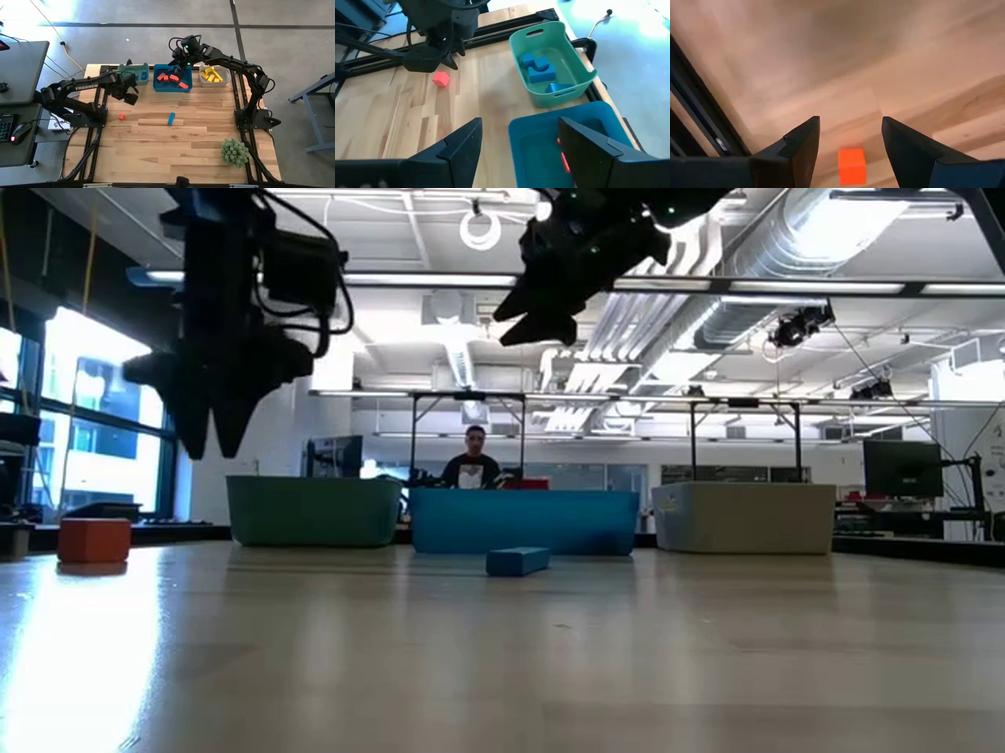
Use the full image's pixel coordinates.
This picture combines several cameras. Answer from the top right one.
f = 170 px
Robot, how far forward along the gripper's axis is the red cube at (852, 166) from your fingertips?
0.057 m
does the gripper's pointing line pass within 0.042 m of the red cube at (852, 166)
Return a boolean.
False
